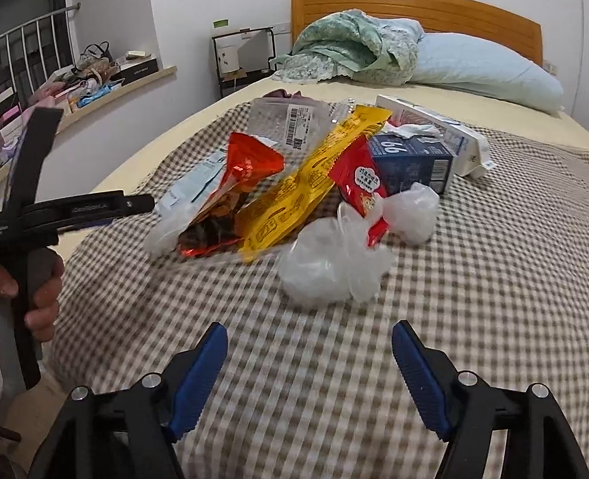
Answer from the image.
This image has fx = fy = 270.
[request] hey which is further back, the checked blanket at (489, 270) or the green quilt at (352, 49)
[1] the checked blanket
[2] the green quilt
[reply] [2] the green quilt
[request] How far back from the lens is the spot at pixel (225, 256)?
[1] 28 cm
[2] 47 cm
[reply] [1] 28 cm
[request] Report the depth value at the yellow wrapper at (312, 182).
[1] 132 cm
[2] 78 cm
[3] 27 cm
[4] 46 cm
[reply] [3] 27 cm
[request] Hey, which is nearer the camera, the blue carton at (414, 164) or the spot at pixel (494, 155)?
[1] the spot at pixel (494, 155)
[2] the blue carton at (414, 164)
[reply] [2] the blue carton at (414, 164)
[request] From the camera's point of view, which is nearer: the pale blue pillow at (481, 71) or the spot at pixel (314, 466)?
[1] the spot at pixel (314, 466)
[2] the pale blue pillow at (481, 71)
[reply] [1] the spot at pixel (314, 466)
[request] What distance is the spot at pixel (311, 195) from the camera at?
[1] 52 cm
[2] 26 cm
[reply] [2] 26 cm
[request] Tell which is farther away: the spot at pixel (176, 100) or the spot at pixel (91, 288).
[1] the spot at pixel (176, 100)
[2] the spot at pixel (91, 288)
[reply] [1] the spot at pixel (176, 100)
